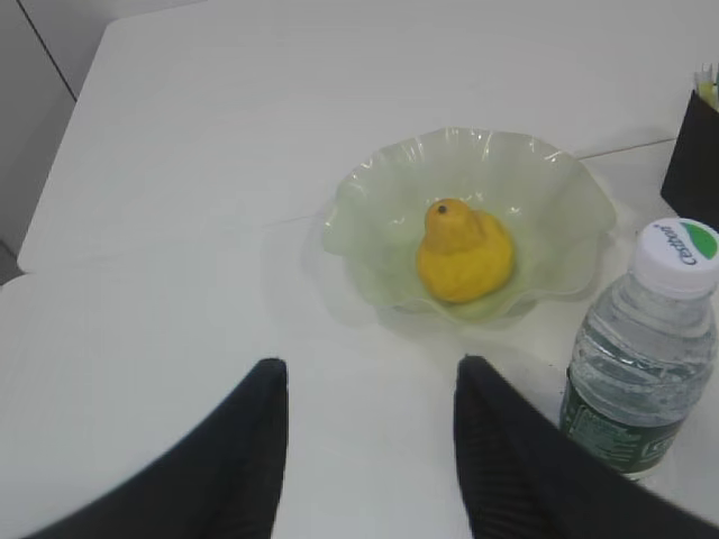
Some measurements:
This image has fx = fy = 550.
Input: How long is a straight line from the fingertips to the pear? Tell me briefly.
Output: Something like 11.3 inches.
Input: remaining fingertip advance to the plate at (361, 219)? Tell me briefly.
Output: Approximately 14.0 inches.
